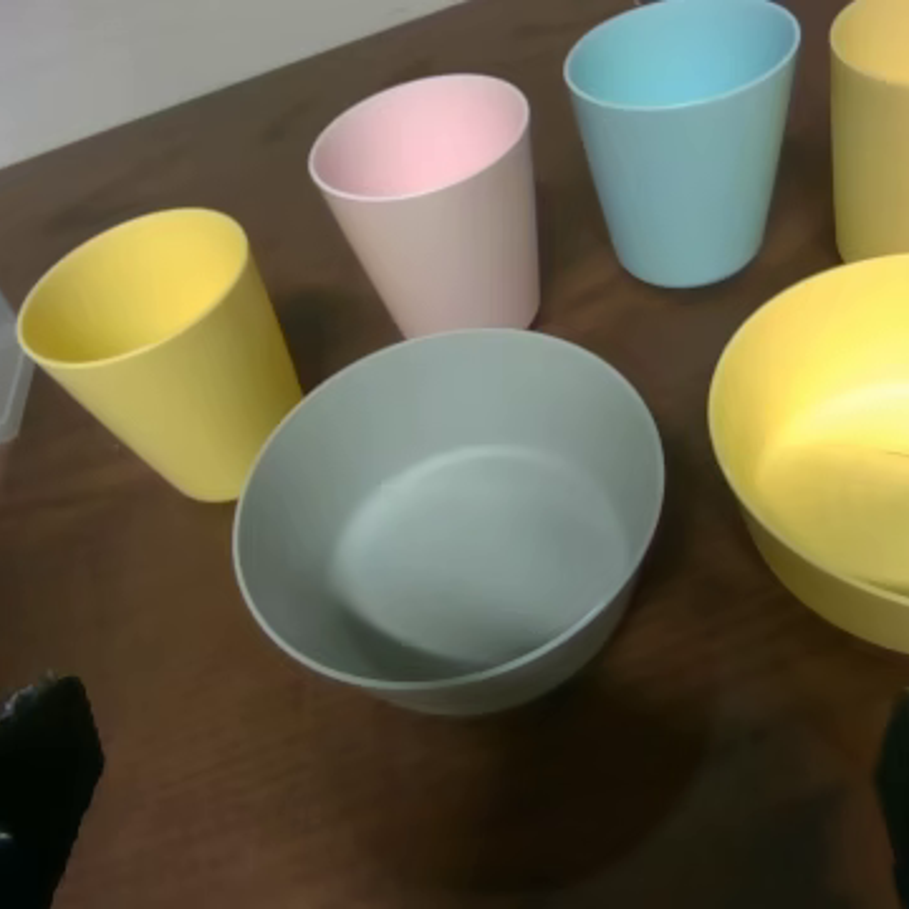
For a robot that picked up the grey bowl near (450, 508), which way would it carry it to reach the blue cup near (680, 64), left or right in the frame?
right

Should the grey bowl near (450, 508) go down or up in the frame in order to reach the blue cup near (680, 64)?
up

